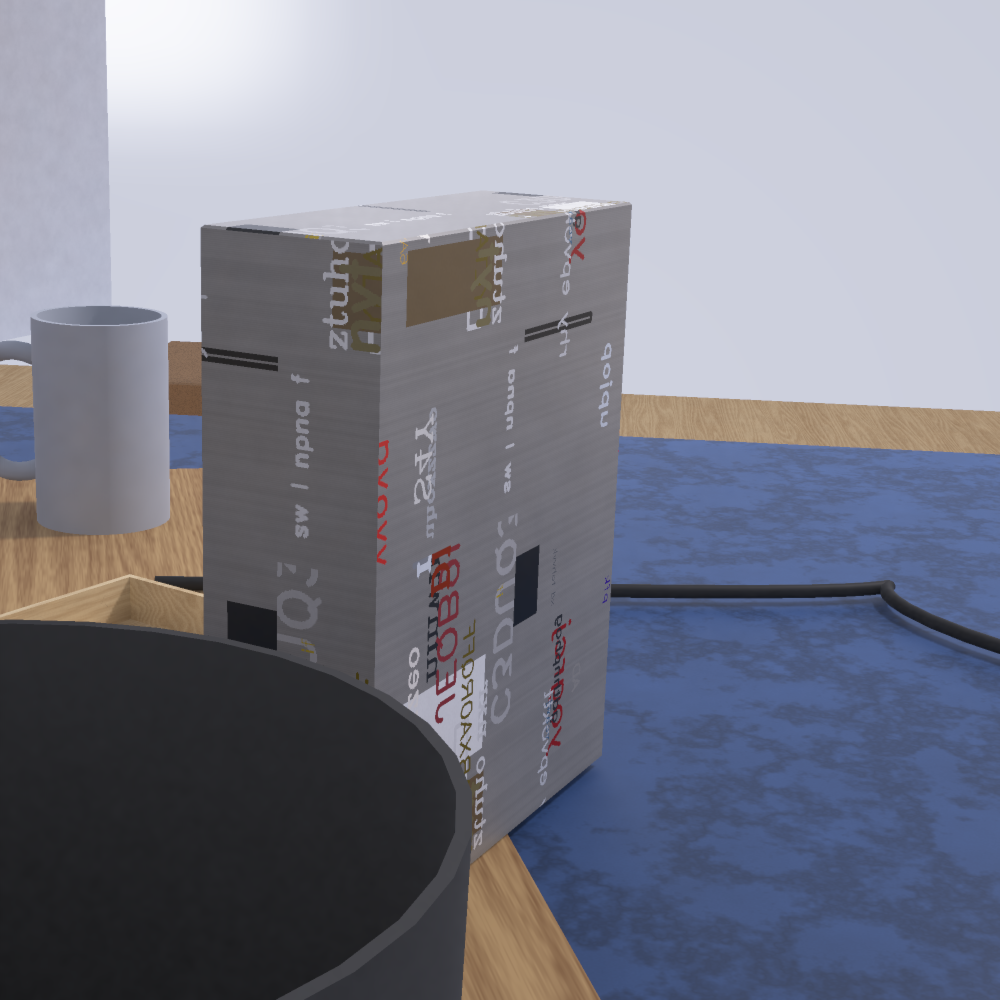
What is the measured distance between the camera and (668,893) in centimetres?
54.2

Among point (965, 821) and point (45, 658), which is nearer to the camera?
point (45, 658)

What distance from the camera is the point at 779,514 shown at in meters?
0.99

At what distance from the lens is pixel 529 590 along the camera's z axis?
0.56m

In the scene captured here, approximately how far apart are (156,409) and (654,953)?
0.48 metres

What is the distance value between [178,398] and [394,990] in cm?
342.4

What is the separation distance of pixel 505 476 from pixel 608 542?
9.2 cm

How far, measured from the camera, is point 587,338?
0.57 meters

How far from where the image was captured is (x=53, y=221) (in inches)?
231.37

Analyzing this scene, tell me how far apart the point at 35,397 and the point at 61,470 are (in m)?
0.04

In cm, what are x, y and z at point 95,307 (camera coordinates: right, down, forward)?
(-21.5, -10.2, 92.5)

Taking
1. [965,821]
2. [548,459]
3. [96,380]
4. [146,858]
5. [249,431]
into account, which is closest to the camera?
[146,858]

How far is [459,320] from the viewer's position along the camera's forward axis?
0.49 meters

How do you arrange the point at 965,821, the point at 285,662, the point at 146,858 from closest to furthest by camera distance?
1. the point at 285,662
2. the point at 146,858
3. the point at 965,821

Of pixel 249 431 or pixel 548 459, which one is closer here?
pixel 249 431

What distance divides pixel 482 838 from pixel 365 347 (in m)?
0.18

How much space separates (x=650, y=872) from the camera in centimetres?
55.5

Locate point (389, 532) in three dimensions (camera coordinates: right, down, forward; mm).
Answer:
(-30, 9, 471)

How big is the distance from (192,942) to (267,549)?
0.11 metres

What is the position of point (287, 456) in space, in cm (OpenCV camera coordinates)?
(-5.8, -1.2, 47.3)

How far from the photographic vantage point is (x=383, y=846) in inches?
14.78

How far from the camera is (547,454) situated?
0.56m
